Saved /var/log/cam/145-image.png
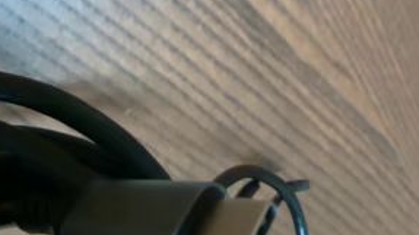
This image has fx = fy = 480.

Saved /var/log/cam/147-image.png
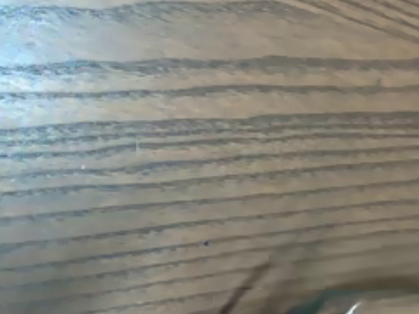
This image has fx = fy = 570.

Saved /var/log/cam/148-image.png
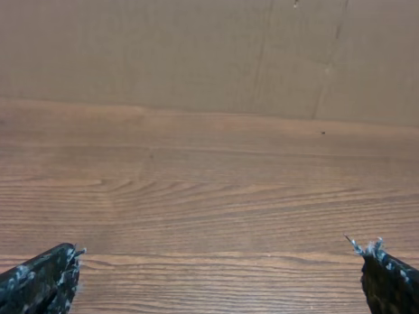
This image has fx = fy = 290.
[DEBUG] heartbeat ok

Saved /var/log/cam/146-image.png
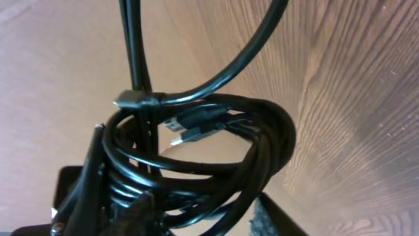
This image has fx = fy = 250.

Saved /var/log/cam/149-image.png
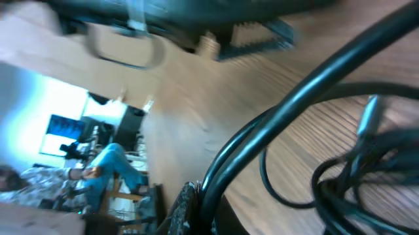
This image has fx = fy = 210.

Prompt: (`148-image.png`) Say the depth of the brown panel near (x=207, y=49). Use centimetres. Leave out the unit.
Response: 56.3

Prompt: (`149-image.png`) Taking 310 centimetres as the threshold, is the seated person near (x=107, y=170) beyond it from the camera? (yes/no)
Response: no

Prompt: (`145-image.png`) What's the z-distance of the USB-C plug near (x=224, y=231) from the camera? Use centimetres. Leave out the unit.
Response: 7.8

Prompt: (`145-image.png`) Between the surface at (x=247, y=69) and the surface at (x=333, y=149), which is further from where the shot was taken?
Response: surface at (x=333, y=149)

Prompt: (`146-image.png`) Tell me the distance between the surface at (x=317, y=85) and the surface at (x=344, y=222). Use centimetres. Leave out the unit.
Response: 39.9

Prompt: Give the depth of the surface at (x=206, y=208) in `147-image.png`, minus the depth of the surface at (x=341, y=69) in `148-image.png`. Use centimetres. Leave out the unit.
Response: -39.8

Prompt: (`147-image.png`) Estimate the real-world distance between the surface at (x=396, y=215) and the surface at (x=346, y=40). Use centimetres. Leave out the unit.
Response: 8.4

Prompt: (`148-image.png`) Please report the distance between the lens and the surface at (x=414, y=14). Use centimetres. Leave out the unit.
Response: 55.0

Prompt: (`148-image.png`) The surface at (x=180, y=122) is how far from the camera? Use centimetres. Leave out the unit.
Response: 56.1

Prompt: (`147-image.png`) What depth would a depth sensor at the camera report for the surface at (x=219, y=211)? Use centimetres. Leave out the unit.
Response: 20.3

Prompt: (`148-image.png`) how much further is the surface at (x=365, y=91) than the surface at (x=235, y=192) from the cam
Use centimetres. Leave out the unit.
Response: 22.8

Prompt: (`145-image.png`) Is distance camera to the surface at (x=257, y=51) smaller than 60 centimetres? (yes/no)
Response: yes

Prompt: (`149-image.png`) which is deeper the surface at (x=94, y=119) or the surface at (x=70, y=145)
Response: surface at (x=94, y=119)

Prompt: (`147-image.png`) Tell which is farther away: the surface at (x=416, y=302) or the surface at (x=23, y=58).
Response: surface at (x=416, y=302)

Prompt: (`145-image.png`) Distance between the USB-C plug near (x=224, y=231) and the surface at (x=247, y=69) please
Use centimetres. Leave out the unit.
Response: 18.1

